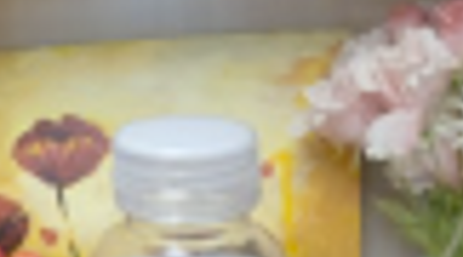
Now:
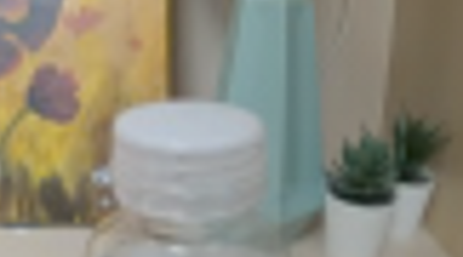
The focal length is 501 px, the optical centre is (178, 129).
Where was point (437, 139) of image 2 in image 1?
out of view
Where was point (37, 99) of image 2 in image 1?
out of view
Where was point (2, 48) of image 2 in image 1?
out of view
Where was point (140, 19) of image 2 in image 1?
out of view
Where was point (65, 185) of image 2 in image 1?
out of view
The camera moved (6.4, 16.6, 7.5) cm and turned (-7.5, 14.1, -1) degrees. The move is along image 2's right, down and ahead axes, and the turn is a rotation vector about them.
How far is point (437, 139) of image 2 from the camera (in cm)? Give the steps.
Match in image 1: out of view, so can't triangulate
Estimated depth ≈ 38.7 cm
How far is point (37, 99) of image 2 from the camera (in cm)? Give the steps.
Match in image 1: out of view, so can't triangulate
Estimated depth ≈ 40.6 cm
